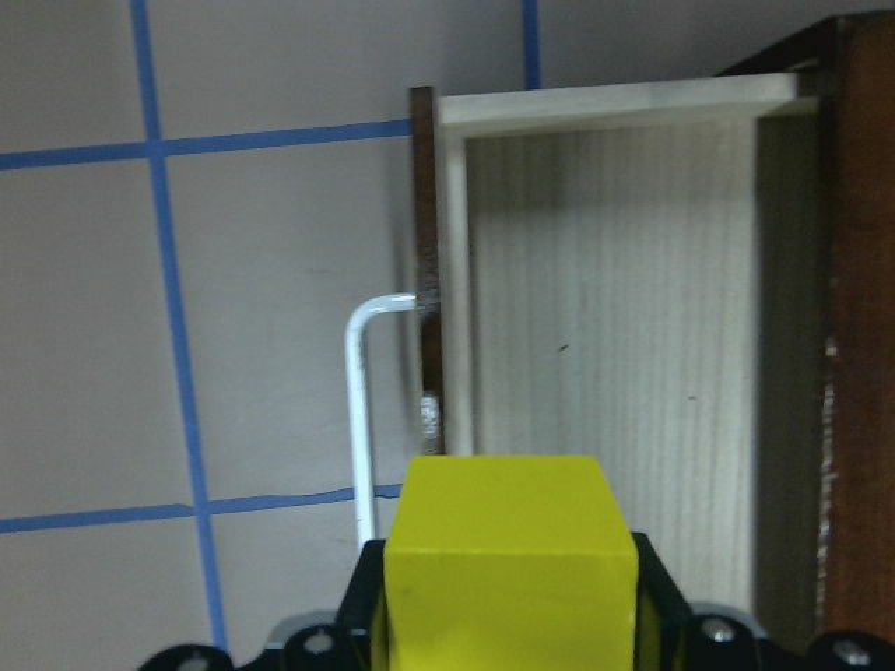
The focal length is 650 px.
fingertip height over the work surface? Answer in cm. 28.5 cm
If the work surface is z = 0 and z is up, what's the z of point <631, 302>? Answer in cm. 12.4 cm
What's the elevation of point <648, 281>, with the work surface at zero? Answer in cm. 12.5 cm
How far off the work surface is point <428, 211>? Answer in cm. 19.1 cm
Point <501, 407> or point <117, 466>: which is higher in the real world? point <501, 407>
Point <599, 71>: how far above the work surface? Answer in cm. 0.0 cm
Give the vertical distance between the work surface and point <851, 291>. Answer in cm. 21.3 cm
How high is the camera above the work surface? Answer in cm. 43.4 cm
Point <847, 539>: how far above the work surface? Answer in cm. 21.3 cm
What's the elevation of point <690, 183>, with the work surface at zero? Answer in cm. 12.6 cm
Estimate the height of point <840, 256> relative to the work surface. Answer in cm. 21.3 cm
